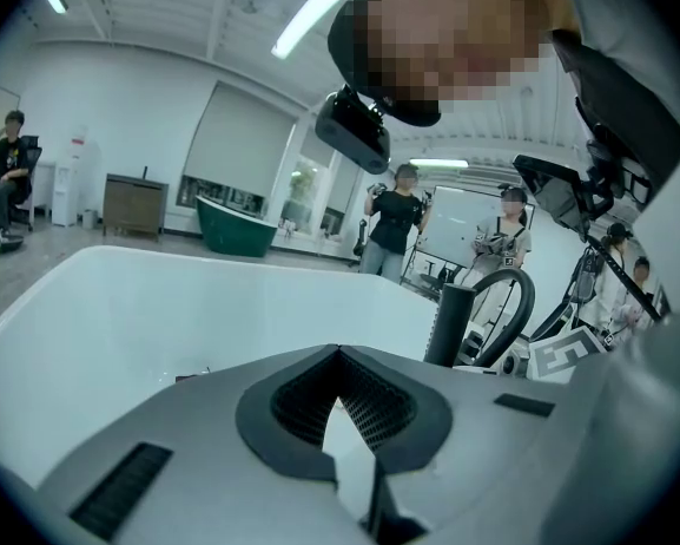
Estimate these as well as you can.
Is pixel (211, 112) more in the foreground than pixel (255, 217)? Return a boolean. true
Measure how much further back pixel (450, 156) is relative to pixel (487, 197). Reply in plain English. 1.23 m behind.
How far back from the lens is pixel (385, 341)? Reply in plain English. It's 1.03 m away.
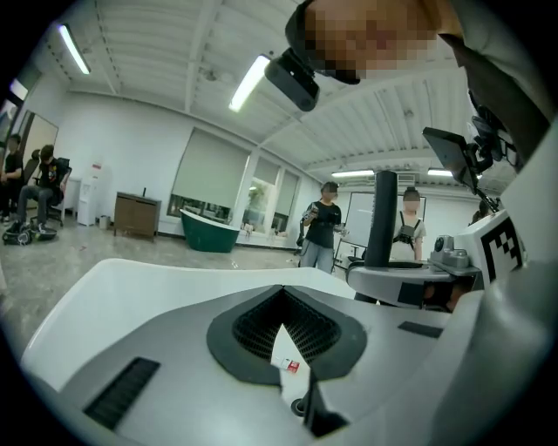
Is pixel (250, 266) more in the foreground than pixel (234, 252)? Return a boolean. true
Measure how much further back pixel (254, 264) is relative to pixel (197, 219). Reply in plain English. 0.33 m behind.
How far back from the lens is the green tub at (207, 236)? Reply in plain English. It's 2.20 m away.
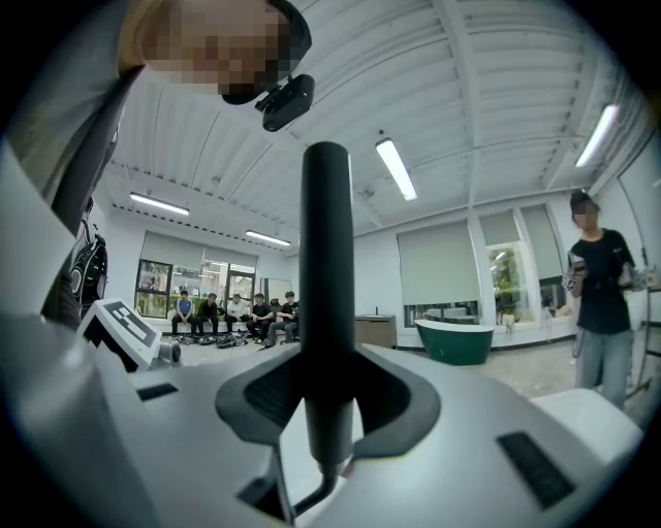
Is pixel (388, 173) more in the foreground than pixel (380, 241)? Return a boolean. true
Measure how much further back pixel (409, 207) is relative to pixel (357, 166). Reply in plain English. 0.91 m behind.
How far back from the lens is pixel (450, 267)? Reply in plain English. It's 2.55 m away.
